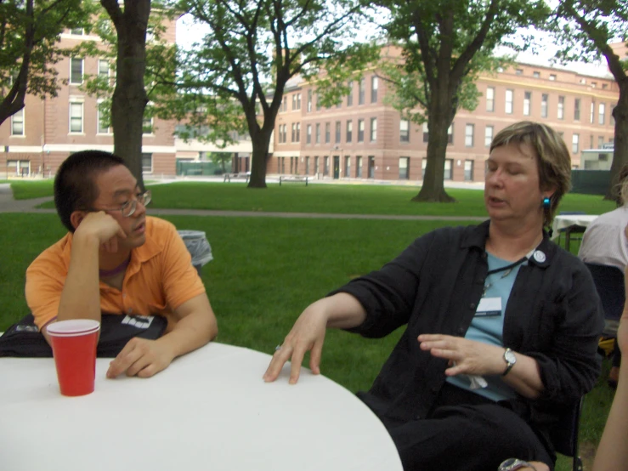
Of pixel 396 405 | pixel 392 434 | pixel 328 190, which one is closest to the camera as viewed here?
pixel 392 434

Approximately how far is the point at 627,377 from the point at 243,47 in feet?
99.8

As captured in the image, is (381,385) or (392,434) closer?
(392,434)

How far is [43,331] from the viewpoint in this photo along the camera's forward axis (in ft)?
6.74

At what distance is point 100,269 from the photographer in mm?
2451

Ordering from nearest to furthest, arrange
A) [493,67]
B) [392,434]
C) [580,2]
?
1. [392,434]
2. [580,2]
3. [493,67]

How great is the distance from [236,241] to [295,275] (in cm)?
274

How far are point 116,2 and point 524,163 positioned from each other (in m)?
12.0

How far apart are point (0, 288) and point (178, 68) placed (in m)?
25.1

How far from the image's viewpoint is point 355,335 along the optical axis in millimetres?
4789

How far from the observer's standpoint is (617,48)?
6256cm

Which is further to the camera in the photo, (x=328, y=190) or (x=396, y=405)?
(x=328, y=190)

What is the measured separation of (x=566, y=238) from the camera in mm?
6605

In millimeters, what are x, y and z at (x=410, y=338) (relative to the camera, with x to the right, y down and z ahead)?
(330, 355, 2166)

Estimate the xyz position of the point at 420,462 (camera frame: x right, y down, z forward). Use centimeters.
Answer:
(28, 60, 167)

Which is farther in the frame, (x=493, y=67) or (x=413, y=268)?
(x=493, y=67)

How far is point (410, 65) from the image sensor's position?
78.8 ft

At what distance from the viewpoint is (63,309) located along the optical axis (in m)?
2.11

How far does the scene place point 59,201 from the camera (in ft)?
8.10

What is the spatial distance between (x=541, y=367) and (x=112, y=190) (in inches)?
64.7

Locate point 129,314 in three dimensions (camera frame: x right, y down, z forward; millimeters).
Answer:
(-711, 303, 2428)

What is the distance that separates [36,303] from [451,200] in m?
20.5

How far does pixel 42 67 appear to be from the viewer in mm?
23297
